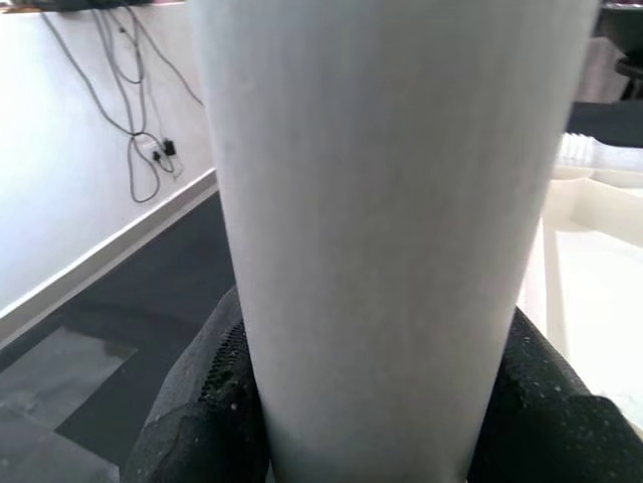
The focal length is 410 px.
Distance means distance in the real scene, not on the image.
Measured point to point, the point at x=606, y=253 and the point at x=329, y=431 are 22.9cm apart.
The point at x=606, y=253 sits 22.3cm from the camera.
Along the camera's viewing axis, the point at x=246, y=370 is 6.3cm out.
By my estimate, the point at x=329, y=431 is 5.5cm from the camera.
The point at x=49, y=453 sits 16.1cm from the camera.
